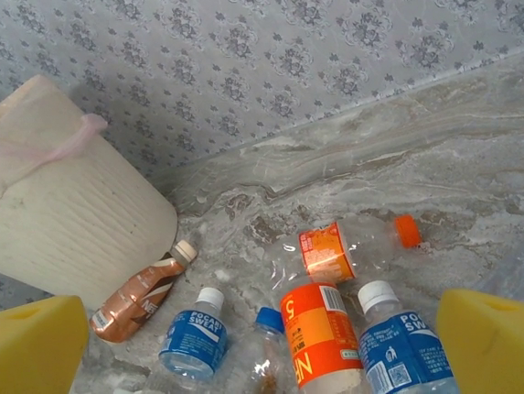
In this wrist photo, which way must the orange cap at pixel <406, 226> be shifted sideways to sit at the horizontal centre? Left
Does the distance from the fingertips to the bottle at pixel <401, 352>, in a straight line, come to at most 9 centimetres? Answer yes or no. No
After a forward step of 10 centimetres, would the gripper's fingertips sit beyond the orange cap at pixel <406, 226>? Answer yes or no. No
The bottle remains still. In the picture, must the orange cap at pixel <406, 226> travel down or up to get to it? Down
